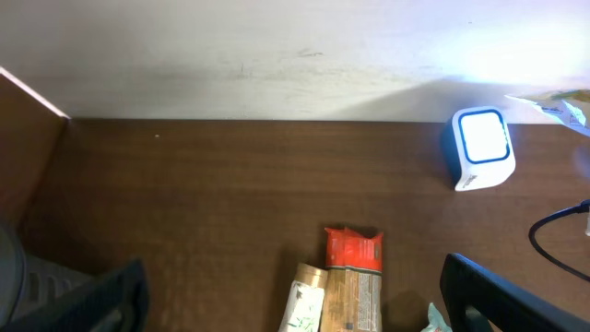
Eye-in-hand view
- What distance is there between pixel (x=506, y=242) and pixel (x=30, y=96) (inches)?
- 35.1 inches.
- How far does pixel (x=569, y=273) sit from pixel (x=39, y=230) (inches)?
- 35.1 inches.
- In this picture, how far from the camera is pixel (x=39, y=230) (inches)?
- 20.9 inches.
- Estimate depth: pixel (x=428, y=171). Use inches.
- 21.6 inches.
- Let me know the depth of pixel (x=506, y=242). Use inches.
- 19.2 inches.
